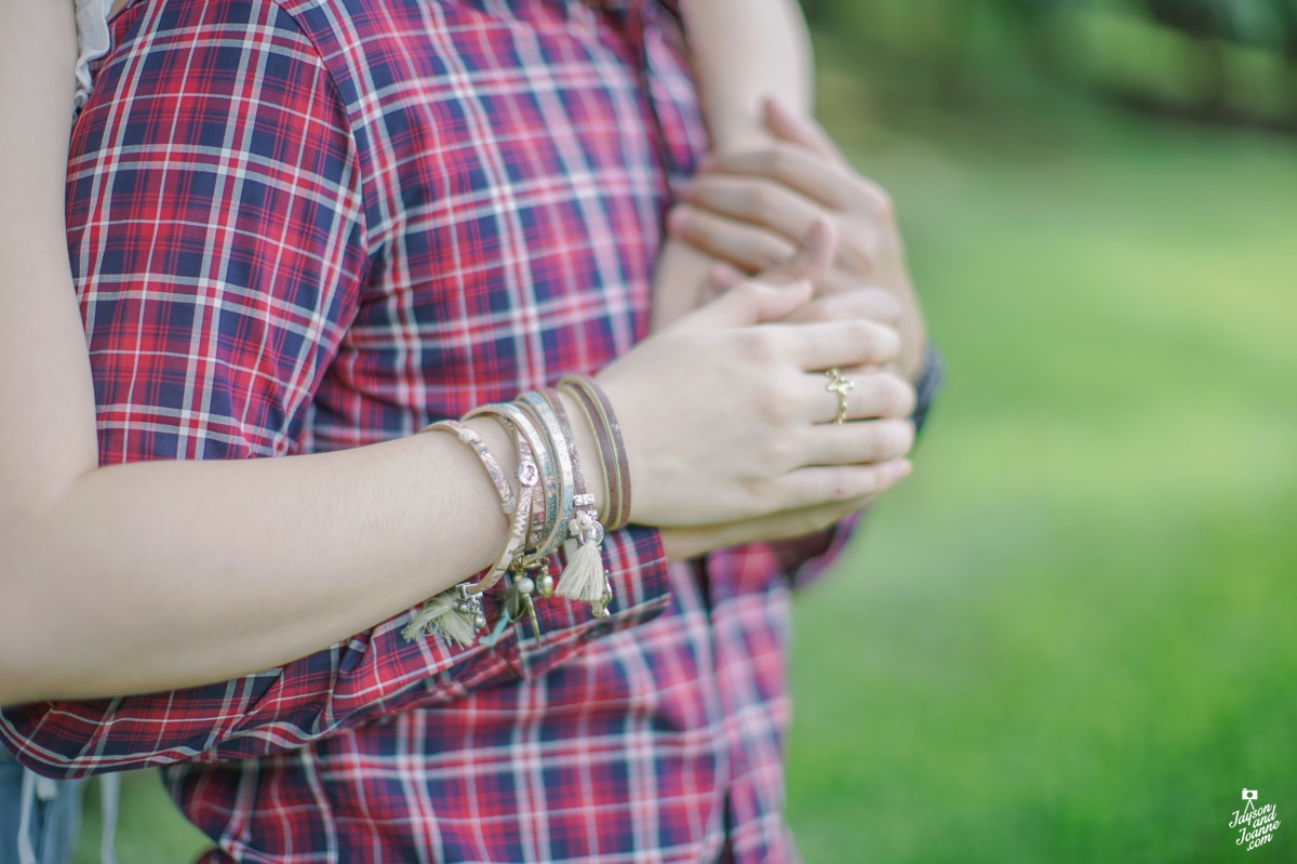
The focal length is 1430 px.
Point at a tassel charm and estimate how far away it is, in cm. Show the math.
Position in the image: (584, 562)
Edges: (579, 601), (588, 512)
Apparent span = sqrt((588 - 579)^2 + (601 - 512)^2) = 89 px
Real span ≈ 3.2 cm
Distance from the camera = focal length * real span / apparent span = 1430 * 3.2 / 89 = 51.4 cm
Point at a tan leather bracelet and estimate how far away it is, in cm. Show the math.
Position in the image: (605, 446)
Edges: (584, 375), (627, 521)
Apparent span = sqrt((627 - 584)^2 + (521 - 375)^2) = 152 px
Real span ≈ 5.6 cm
Distance from the camera = focal length * real span / apparent span = 1430 * 5.6 / 152 = 52.7 cm
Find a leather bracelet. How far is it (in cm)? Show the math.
Position in the image: (564, 474)
Edges: (538, 394), (557, 547)
Apparent span = sqrt((557 - 538)^2 + (547 - 394)^2) = 154 px
Real span ≈ 5.6 cm
Distance from the camera = focal length * real span / apparent span = 1430 * 5.6 / 154 = 52.0 cm
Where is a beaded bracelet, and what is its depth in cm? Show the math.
Position in the image: (466, 595)
Edges: (448, 638), (518, 436)
Apparent span = sqrt((518 - 448)^2 + (638 - 436)^2) = 214 px
Real span ≈ 7.7 cm
Distance from the camera = focal length * real span / apparent span = 1430 * 7.7 / 214 = 51.5 cm
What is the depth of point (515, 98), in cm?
56.0
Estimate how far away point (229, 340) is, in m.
0.48
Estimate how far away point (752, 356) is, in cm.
55.3
